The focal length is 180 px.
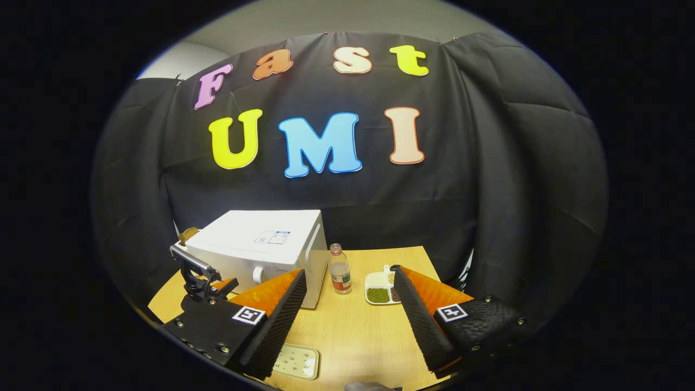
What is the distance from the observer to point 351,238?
0.79 metres

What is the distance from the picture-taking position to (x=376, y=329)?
1.073 feet

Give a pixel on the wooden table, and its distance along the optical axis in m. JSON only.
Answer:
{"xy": [358, 332], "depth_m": 0.326}

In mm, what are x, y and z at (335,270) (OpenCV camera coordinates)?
(-34, 213, 430)

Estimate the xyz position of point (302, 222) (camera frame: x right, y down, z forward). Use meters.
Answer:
(-0.136, 0.079, 0.506)

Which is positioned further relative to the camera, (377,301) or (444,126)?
(444,126)

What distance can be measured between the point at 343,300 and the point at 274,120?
0.83 metres

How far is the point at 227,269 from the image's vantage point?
352 mm

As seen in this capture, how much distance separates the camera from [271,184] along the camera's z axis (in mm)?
728

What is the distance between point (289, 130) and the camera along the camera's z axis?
0.67m

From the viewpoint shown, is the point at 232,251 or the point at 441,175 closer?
the point at 232,251

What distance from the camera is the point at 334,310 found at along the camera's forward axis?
1.341ft

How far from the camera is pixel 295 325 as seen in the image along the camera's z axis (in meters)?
0.34

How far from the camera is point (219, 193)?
2.362 ft

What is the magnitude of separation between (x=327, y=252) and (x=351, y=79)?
0.85 metres

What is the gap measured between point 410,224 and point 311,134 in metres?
0.63

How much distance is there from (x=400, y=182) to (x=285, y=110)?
0.63m

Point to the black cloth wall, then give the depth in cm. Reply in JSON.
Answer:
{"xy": [488, 190], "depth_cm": 56.1}
